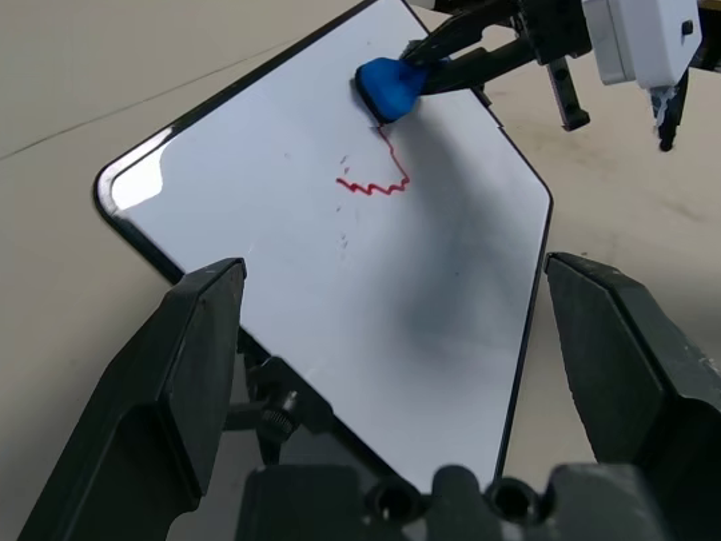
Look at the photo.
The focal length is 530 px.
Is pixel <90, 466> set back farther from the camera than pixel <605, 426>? no
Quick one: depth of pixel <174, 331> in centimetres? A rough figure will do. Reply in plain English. Around 8 cm.
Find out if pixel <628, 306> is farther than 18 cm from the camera no
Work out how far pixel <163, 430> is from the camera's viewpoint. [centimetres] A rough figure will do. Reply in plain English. About 7 cm from the camera.
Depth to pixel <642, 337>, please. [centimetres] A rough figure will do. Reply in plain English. 8 cm from the camera.
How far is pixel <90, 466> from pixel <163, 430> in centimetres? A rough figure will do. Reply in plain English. About 1 cm.
